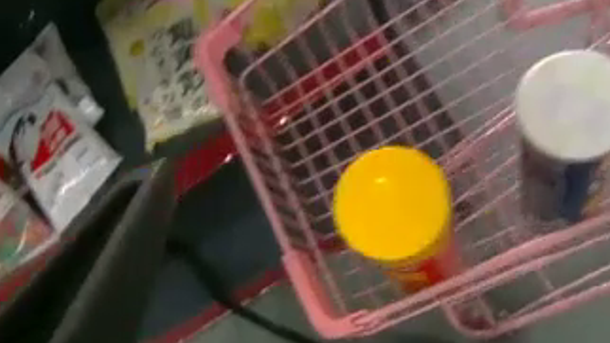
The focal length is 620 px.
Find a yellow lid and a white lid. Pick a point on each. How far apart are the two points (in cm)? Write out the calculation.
Yellow lid: pixel (393, 203), depth ≈ 35.9 cm
White lid: pixel (574, 112), depth ≈ 35.3 cm
Offset across the image ≈ 11.5 cm
Depth offset = 35.9 − 35.3 = 0.6 cm
Straight-line distance = √(offset across the image² + depth offset²) = √(11.5² + 0.6²) = 11.5 cm
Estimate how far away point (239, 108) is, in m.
0.548
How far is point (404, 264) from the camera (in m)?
0.367
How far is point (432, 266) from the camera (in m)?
0.391
